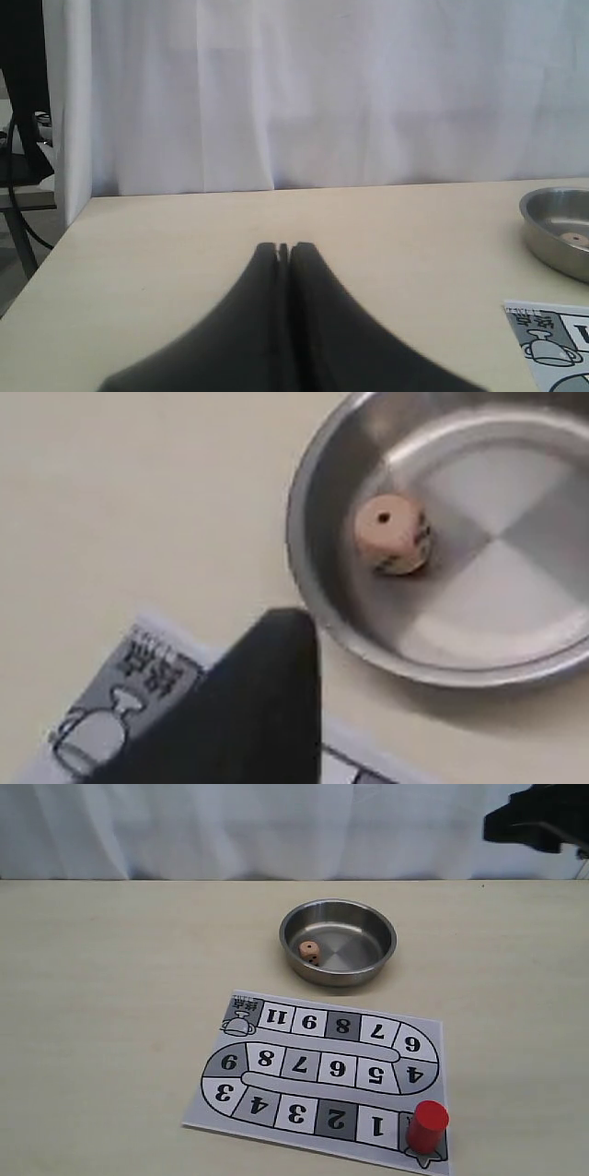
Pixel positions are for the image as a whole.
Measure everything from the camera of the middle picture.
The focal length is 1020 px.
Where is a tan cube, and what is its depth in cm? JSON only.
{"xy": [389, 532], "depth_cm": 45.8}
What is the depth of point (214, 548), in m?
0.512
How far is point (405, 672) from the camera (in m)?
0.404
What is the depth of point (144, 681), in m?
0.477
